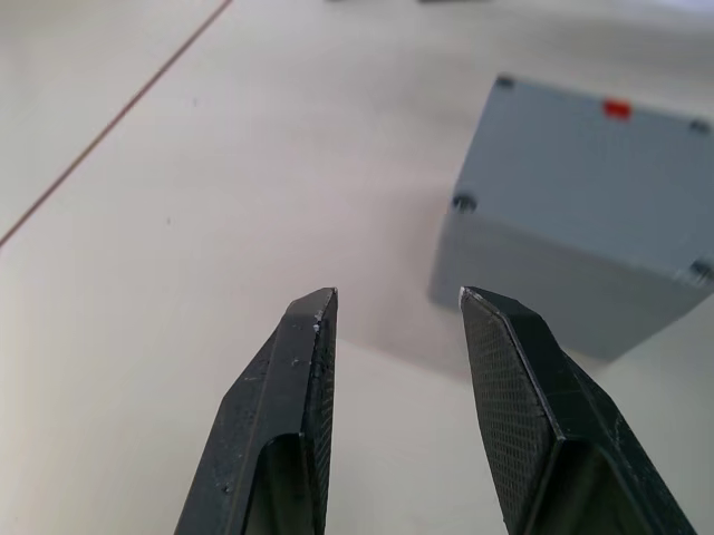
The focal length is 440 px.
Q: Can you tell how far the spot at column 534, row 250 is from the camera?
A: The spot at column 534, row 250 is at a depth of 5 inches.
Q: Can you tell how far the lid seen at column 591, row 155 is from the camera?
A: The lid seen at column 591, row 155 is at a depth of 6 inches.
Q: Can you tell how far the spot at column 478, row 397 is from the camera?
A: The spot at column 478, row 397 is at a depth of 3 inches.
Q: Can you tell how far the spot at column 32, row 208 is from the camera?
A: The spot at column 32, row 208 is at a depth of 9 inches.
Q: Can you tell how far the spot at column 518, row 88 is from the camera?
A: The spot at column 518, row 88 is at a depth of 7 inches.
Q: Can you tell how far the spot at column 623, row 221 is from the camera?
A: The spot at column 623, row 221 is at a depth of 5 inches.
